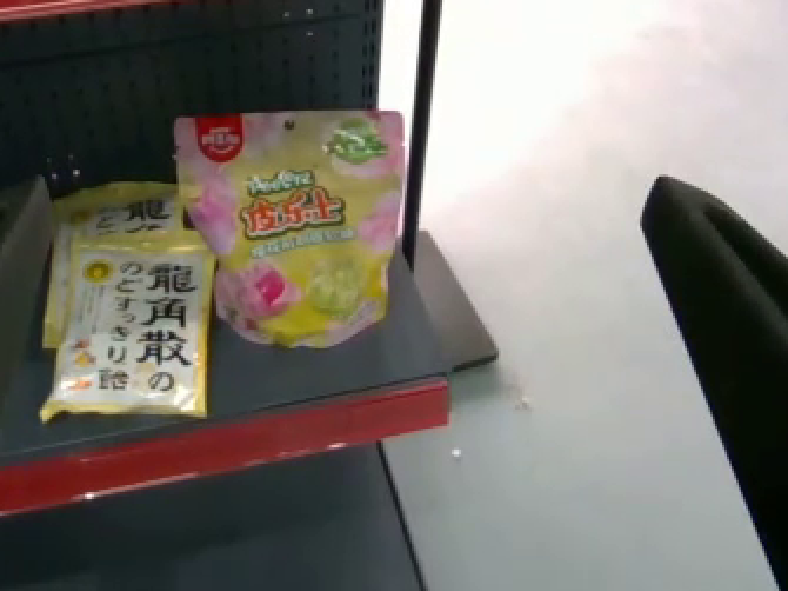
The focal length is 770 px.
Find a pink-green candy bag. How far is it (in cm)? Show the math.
Pixel: (292, 231)
Endpoints: (196, 229), (398, 229)
Size in the image = 398 − 196 = 202 px
Actual size ≈ 16.0 cm
Distance from the camera = focal length × actual size / size in the image = 770 × 16.0 / 202 = 61.0 cm
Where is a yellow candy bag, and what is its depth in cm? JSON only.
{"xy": [132, 316], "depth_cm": 66.4}
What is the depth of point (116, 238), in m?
0.726
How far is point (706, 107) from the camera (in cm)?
167.9
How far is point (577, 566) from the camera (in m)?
1.018
